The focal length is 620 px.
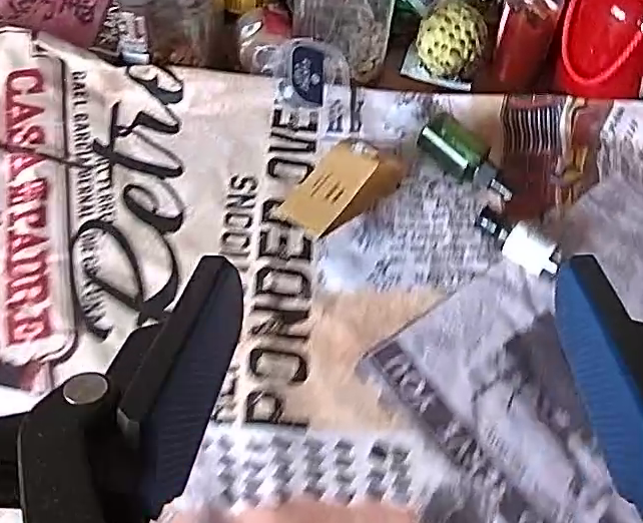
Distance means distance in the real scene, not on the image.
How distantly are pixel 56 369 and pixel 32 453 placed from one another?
1.140 ft

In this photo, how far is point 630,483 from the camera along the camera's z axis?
0.079m

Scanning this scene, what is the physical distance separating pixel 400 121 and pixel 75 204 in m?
0.291

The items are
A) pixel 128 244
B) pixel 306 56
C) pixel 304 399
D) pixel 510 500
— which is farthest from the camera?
pixel 306 56

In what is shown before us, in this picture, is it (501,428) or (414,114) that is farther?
(414,114)

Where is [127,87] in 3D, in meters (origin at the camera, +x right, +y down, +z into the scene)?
(-0.172, -0.144, 0.505)

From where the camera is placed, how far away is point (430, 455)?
37.2 cm

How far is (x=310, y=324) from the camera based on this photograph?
422 millimetres

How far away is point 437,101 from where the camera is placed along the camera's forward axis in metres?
0.557

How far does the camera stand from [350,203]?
0.447 m

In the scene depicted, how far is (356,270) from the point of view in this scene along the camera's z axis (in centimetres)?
44.8

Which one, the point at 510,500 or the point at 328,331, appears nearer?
the point at 510,500

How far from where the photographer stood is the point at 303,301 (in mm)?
432

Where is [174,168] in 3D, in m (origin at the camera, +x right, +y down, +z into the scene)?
(-0.121, -0.072, 0.492)

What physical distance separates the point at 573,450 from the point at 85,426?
0.365m

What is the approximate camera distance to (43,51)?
469 mm

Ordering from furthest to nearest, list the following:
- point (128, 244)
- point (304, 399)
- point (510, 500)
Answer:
point (128, 244) > point (304, 399) > point (510, 500)

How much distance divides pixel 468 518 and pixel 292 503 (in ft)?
0.342

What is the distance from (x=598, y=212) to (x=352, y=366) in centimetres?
25.5

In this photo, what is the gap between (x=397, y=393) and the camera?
0.397 meters

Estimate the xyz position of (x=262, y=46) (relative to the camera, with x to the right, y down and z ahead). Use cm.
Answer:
(-5.5, -19.1, 52.9)

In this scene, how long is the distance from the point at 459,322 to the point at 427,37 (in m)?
0.283
